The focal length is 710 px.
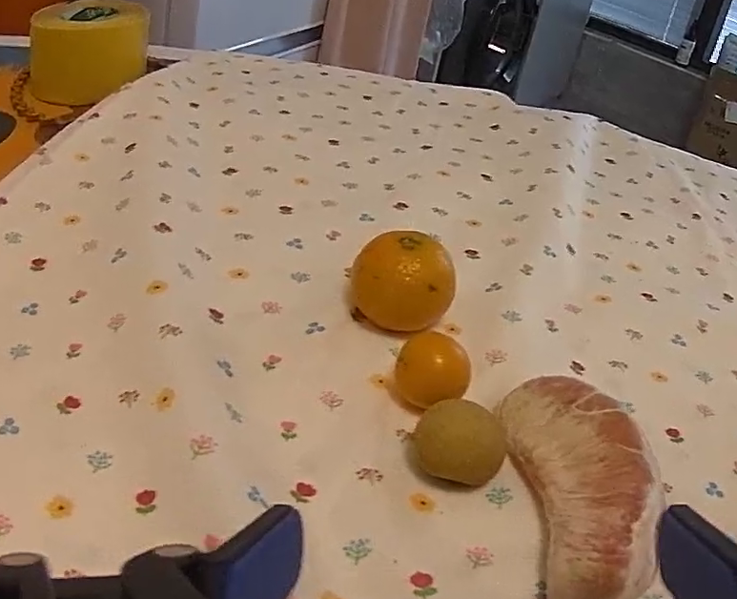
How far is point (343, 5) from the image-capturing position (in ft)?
3.767

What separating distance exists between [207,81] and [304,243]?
0.633 feet

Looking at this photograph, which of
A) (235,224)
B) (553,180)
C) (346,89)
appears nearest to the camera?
(235,224)

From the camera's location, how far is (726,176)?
487mm

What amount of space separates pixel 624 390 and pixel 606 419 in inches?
2.01

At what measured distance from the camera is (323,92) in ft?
1.533

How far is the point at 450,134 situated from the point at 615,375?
0.751 feet

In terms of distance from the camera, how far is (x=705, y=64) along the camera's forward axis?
2459 millimetres

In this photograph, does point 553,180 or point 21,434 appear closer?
point 21,434

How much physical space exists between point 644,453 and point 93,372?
0.593ft

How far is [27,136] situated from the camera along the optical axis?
36.8cm

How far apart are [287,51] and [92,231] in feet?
3.013

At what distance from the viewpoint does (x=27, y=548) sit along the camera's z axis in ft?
0.557

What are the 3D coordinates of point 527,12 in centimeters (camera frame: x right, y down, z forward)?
(44.0, -84.8, 193.2)

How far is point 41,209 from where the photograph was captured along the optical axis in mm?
292

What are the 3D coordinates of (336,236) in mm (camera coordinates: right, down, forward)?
(-15, -28, 318)

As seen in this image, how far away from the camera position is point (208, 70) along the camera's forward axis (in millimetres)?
458

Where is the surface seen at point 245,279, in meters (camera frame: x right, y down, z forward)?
(-0.049, -0.008, 0.281)

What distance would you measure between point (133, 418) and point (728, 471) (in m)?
0.208

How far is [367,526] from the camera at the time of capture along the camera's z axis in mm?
194

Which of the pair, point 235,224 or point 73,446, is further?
point 235,224

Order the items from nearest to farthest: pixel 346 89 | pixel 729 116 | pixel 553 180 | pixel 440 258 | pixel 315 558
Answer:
pixel 315 558 → pixel 440 258 → pixel 553 180 → pixel 346 89 → pixel 729 116

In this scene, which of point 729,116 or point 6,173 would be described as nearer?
point 6,173
